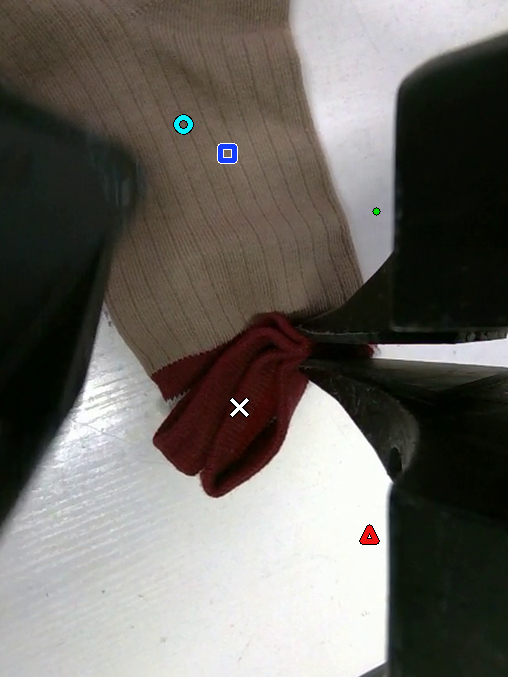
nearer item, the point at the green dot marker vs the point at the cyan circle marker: the point at the cyan circle marker
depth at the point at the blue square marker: 14.1 cm
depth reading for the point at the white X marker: 14.8 cm
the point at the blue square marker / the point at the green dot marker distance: 5.5 cm
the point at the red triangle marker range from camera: 18.4 cm
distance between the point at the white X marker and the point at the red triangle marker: 8.3 cm
